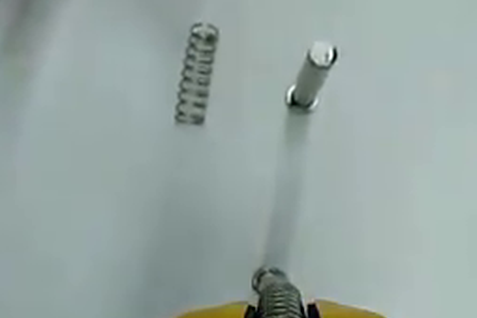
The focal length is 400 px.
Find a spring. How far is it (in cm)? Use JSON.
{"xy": [203, 34], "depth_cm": 20.8}
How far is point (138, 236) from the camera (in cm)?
18.4
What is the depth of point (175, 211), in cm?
18.8
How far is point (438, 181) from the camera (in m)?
0.201
